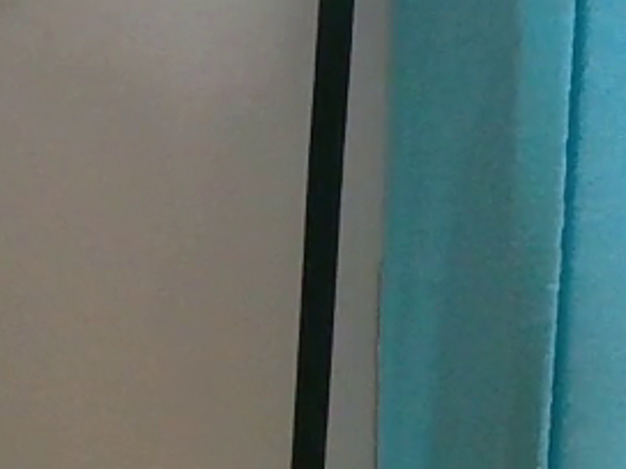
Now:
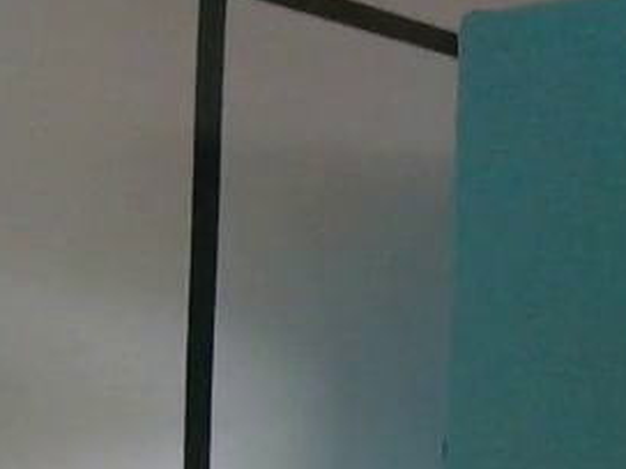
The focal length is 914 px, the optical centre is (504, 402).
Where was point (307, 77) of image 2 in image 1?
out of view
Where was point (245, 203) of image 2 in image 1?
out of view
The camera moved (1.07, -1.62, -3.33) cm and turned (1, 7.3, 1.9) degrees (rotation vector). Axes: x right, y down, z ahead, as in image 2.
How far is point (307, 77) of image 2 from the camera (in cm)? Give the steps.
In image 1: out of view, so can't triangulate
Depth by eye ≈ 13.2 cm
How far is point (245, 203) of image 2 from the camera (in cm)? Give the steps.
In image 1: out of view, so can't triangulate
Depth by eye ≈ 12.8 cm
